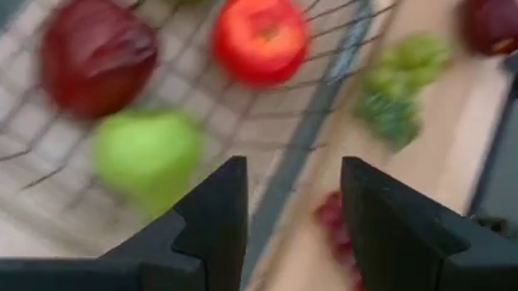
- How broad is the dark red fruit @ <98, 45>?
- 7.5 centimetres
- Tell me how far into the scene the red apple @ <496, 23> sits, measured from the camera.
- 42.0 centimetres
